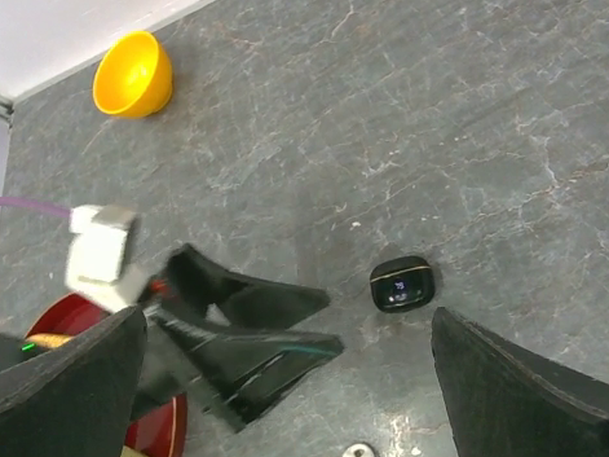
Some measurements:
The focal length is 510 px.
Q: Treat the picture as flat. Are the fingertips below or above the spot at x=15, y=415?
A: Above
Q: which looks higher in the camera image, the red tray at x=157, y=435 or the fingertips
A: The fingertips
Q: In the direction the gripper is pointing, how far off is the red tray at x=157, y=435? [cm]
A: 11.4 centimetres
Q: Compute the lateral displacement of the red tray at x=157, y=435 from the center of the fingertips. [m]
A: Left: 0.141 metres
